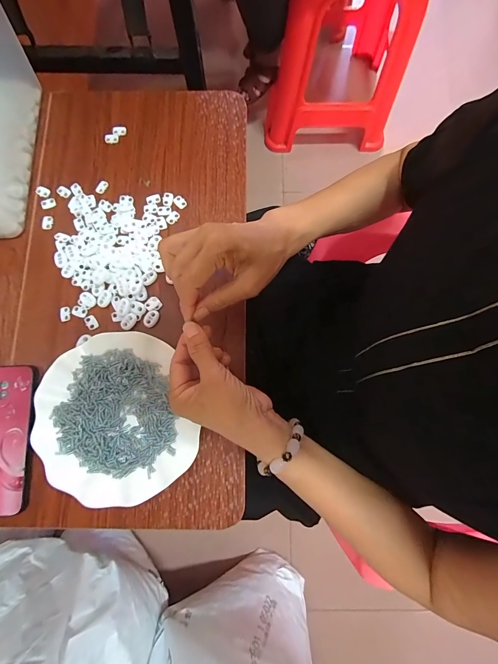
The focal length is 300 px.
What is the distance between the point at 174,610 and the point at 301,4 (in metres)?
1.368

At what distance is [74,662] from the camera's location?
47.8 cm

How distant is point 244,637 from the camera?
1.921ft

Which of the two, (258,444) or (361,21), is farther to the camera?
(361,21)

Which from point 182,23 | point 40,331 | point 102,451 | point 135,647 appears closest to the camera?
point 102,451

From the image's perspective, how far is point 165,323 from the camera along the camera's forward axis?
0.389 meters

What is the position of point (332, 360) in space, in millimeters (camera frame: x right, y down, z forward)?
(138, 47, 499)

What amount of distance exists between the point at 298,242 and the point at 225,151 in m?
0.223

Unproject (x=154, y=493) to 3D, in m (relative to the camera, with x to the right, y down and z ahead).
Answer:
(-0.101, 0.174, 0.326)

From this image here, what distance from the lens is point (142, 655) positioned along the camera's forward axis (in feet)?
1.857

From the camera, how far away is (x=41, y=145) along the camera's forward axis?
0.420 meters

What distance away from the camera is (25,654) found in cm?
41.9

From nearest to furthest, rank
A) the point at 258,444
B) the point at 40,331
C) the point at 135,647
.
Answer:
the point at 258,444 → the point at 40,331 → the point at 135,647

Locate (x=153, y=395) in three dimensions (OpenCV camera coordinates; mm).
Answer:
(-113, 75, 359)

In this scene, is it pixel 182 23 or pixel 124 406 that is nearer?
pixel 124 406

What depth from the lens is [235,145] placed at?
43.1cm

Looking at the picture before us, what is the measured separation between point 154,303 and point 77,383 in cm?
12.9

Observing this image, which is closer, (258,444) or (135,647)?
(258,444)

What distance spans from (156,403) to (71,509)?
0.150 metres

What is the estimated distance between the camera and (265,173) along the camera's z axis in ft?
3.392

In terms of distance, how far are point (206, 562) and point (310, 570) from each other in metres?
0.282

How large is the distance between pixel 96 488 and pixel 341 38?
1.515m

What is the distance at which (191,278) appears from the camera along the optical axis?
26.2 centimetres
